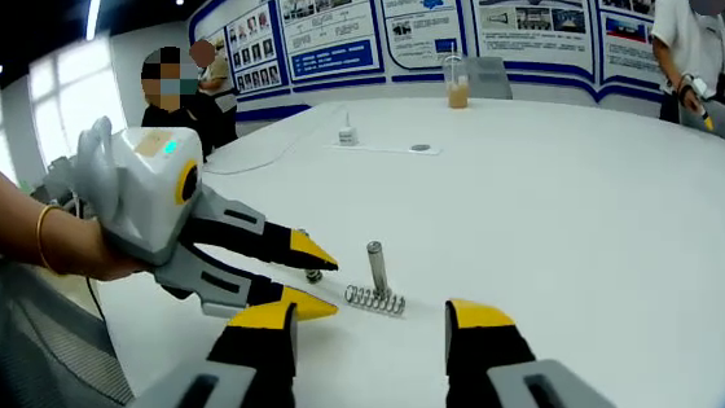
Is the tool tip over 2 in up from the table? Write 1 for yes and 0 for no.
1

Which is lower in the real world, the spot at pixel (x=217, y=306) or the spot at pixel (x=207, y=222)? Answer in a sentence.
The spot at pixel (x=217, y=306) is lower.

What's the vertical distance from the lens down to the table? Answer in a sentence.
It's 7.5 in up.

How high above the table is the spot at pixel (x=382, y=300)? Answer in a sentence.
Its height is 0.0 in.

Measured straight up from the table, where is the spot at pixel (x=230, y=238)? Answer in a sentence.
Its height is 3.4 in.

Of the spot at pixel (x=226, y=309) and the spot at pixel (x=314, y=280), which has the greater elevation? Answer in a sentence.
The spot at pixel (x=226, y=309) is higher.

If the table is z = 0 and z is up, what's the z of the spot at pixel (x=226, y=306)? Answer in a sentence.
Its height is 2.9 in.

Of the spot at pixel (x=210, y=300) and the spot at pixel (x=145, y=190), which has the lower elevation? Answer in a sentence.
The spot at pixel (x=210, y=300) is lower.

